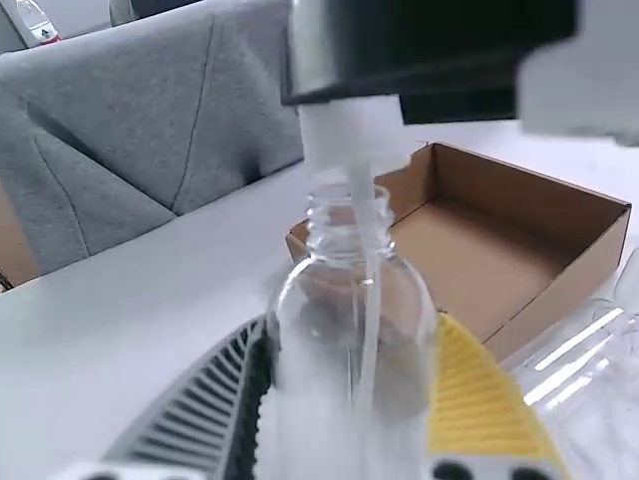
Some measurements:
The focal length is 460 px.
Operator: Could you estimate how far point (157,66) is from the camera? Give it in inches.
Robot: 15.3
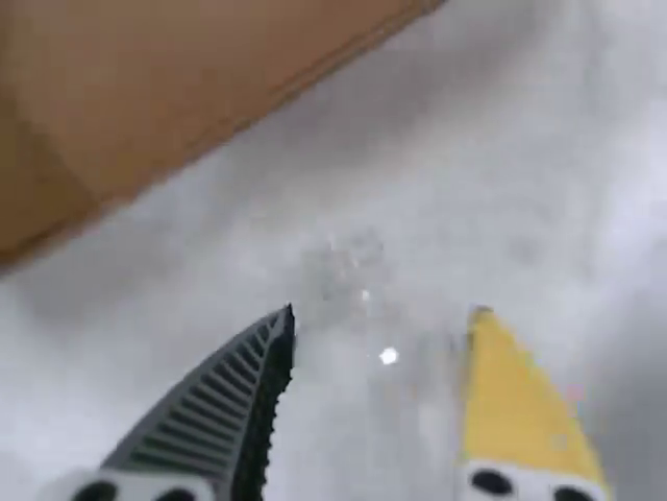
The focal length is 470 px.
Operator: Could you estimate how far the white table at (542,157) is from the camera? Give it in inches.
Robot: 4.6
